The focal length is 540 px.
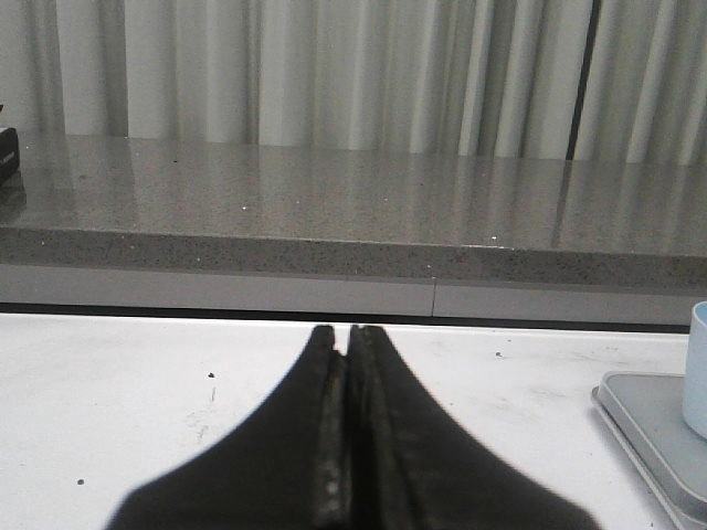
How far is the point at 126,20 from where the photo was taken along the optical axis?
96.4cm

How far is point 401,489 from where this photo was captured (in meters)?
0.063

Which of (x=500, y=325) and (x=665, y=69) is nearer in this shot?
(x=500, y=325)

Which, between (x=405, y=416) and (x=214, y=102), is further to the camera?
(x=214, y=102)

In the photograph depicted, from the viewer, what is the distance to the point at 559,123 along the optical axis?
102.8 cm

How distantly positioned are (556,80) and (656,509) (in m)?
0.818

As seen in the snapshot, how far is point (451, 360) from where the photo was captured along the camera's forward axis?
536 mm

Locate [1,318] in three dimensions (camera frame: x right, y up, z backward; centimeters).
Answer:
(-36.8, -8.1, -56.9)

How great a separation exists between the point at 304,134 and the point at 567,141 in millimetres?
503

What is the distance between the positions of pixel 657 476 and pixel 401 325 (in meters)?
0.293

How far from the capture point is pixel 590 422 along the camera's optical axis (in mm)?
453

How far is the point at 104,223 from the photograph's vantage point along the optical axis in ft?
1.917

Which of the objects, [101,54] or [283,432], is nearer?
[283,432]

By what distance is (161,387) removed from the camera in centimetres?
46.7

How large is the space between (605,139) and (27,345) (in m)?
1.000

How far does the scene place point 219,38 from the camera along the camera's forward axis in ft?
3.186

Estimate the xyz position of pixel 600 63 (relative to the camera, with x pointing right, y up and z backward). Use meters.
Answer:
(0.449, 0.324, -0.998)
